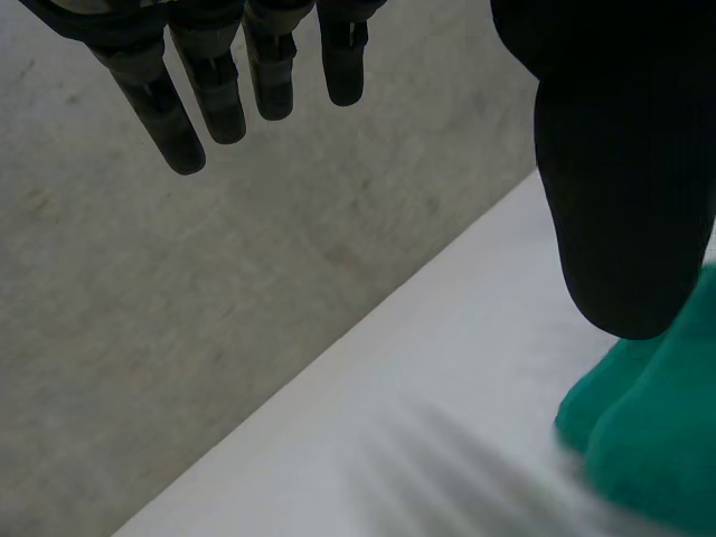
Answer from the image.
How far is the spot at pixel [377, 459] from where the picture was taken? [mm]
about 369 millimeters
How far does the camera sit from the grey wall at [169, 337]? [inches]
about 24.5 inches
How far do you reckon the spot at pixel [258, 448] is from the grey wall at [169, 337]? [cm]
about 20.9 centimeters
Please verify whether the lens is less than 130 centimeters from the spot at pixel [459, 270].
yes
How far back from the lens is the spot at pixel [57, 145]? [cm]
about 56.9 centimeters
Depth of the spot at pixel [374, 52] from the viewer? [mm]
about 704 millimeters
